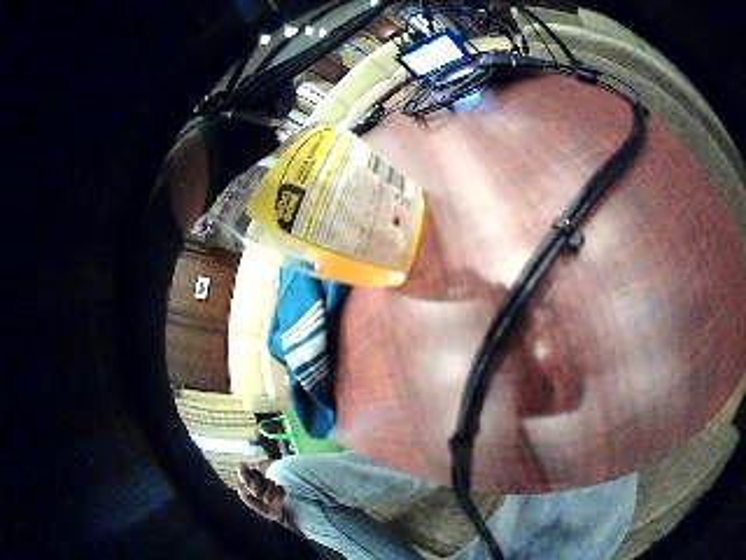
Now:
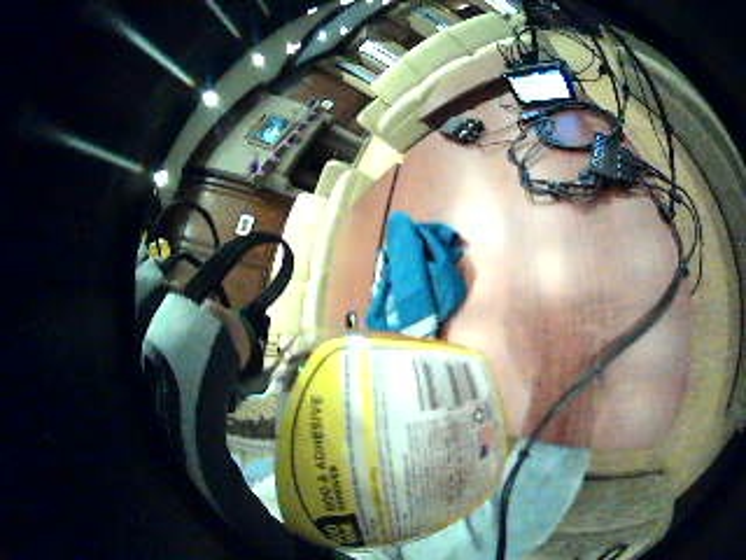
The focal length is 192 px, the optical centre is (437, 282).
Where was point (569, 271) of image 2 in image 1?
[490, 161]
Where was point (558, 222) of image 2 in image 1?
[460, 126]
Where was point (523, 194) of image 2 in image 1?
[419, 127]
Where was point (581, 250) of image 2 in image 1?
[499, 135]
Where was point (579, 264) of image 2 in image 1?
[501, 149]
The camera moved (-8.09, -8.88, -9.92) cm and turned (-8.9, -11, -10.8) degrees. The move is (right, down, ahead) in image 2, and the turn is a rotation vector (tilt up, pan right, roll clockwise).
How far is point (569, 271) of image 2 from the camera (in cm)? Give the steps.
Same point in image 1: (490, 161)
Lens distortion: too large to triangulate
Depth by eye ≈ 20.0 cm
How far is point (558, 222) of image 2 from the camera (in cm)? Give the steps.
Same point in image 1: (460, 126)
Lens distortion: too large to triangulate
Depth by eye ≈ 21.4 cm
